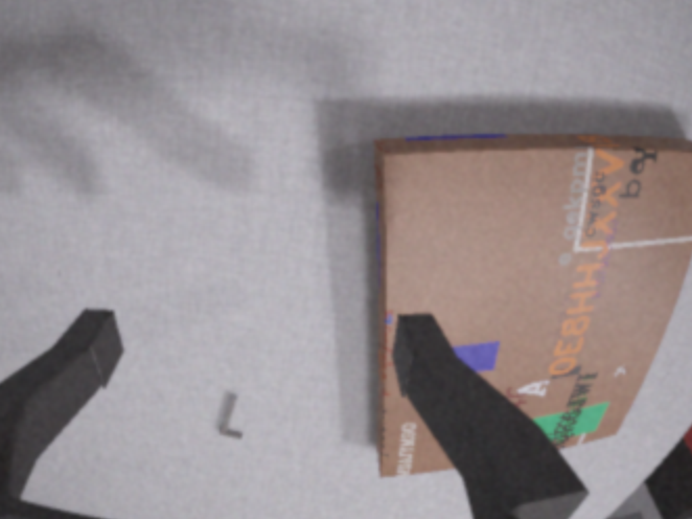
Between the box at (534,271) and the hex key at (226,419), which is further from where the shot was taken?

I'd go with the hex key.

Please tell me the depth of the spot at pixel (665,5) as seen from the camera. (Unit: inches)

It's roughly 4.9 in from the lens.

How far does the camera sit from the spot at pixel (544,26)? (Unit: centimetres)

That's 13.1 cm.

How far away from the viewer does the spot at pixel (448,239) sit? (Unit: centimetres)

Approximately 14.7 cm.

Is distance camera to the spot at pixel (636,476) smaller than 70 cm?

Yes

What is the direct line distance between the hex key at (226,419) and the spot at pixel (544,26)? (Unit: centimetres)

My estimate is 22.5 cm.

